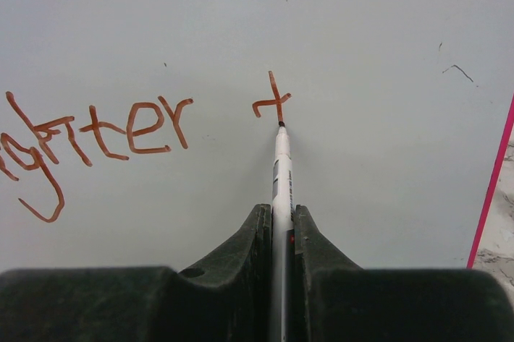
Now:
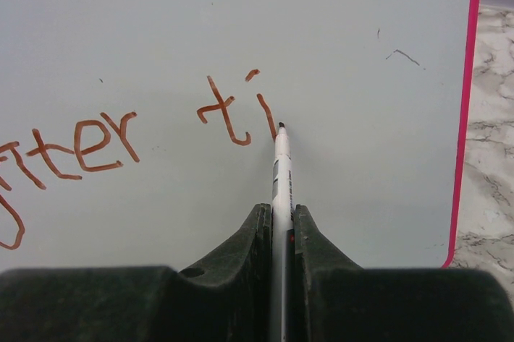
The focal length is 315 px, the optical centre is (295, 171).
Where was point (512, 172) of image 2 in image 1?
out of view
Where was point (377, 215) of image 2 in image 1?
[406, 224]
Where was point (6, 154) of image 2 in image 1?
[60, 128]
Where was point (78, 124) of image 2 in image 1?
[135, 105]
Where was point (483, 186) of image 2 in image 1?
[502, 204]
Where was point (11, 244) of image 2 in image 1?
[48, 216]
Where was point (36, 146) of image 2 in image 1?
[90, 123]
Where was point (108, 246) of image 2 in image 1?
[142, 228]
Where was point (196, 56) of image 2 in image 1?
[261, 50]
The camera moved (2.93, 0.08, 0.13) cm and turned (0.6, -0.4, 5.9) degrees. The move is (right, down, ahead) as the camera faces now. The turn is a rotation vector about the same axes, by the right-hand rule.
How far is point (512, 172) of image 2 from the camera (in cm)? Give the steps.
In image 1: out of view, so can't triangulate
Depth ≈ 36.8 cm
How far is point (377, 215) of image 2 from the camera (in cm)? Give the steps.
In image 1: (406, 224)
Lens distortion: small
With the camera's turn undone = (406, 224) rotated by (-0.6, 0.4, -5.9) degrees = (414, 216)
Disparity in x = 414 − 377 = 37 px
Pixels from centre = 414 − 295 = 119 px
Depth = (focal length × move right − pixels from centre × move ahead) ÷ disparity = (315 × 2.93 − 119 × 0.13) ÷ 37 = (922.95 − 15.47) ÷ 37 = 907.48 ÷ 37 = 24.5 cm
